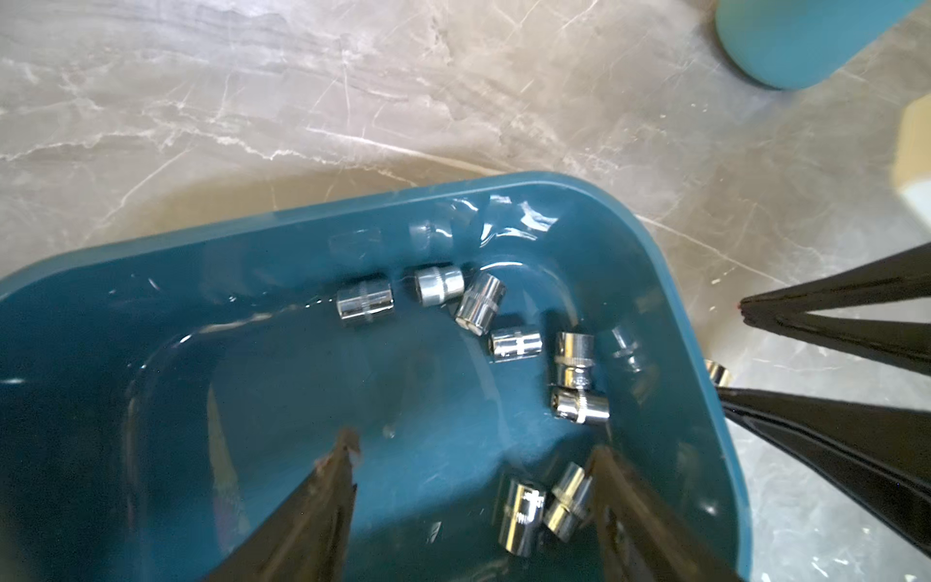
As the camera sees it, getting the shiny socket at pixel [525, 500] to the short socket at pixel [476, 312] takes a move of 2.1 centimeters left, 7.7 centimeters up and 1.7 centimeters forward.
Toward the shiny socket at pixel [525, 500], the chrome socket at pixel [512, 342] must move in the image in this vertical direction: down.
